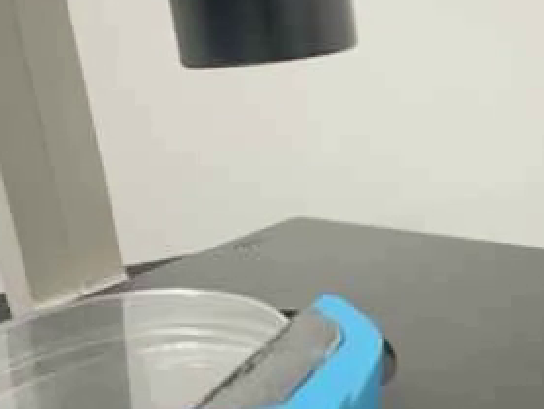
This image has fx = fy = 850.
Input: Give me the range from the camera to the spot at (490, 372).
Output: around 17cm
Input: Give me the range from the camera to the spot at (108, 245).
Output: around 32cm
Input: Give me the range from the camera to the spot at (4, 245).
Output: around 31cm
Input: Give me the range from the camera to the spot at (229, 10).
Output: around 18cm
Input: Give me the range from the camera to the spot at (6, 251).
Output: around 31cm
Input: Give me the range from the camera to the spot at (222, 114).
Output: around 77cm
